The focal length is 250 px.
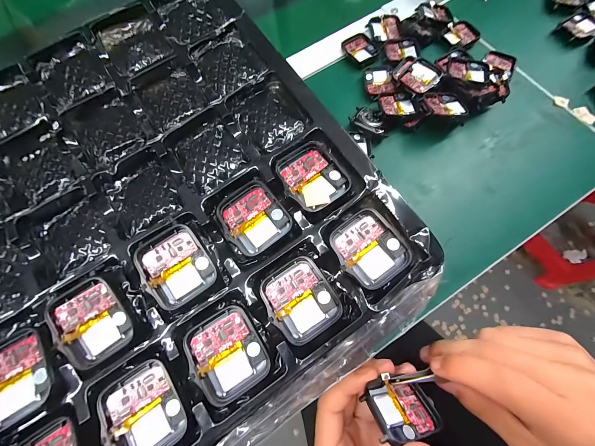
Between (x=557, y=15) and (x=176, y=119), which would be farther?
(x=557, y=15)

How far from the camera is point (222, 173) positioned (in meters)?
0.173

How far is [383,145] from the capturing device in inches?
11.47

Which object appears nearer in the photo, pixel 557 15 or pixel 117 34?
pixel 117 34

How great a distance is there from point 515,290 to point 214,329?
46.44 inches

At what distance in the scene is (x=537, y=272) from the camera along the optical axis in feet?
3.106

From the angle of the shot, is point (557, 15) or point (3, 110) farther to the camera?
point (557, 15)

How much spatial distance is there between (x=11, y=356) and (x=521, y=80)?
20.31 inches

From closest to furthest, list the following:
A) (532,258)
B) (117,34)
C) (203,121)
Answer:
(203,121)
(117,34)
(532,258)

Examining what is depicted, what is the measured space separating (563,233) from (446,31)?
1185mm

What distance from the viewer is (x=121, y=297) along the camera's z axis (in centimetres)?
14.6

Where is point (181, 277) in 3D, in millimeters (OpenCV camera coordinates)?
(-69, 32, 151)

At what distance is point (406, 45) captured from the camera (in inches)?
12.78

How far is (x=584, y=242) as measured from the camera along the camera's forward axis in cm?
101.3

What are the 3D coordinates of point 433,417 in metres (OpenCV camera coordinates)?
(0.088, 0.126, 0.164)

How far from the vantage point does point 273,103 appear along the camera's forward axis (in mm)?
183

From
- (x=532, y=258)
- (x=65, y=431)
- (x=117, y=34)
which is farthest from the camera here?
(x=532, y=258)

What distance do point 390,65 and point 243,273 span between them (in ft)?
1.040

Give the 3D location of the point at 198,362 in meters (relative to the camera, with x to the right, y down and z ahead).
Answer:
(-0.053, 0.075, 0.136)

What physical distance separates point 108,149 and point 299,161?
0.436 feet

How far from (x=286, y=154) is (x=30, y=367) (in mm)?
186

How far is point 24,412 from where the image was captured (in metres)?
0.128

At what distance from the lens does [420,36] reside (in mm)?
316
